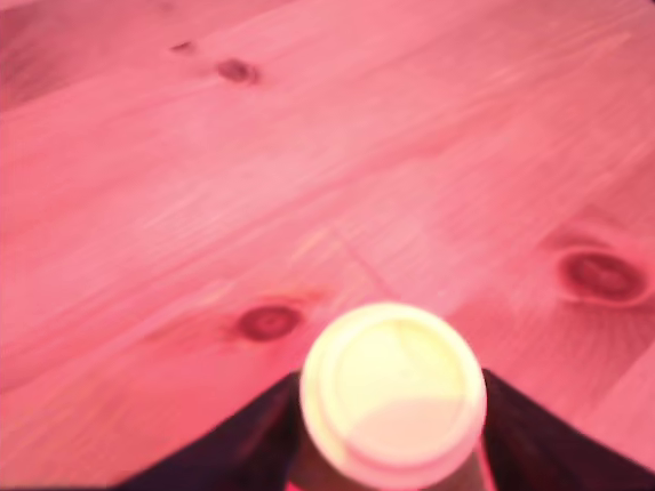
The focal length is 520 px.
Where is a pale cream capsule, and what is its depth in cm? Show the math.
Position in the image: (393, 397)
Opposite edges: (393, 304), (393, 489)
Span in the image = 489 − 304 = 185 px
Real span ≈ 3.4 cm
Distance from the camera = focal length × real span / span in the image = 520 × 3.4 / 185 = 9.6 cm
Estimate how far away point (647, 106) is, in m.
0.211
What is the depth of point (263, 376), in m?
0.135
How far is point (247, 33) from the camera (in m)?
0.195
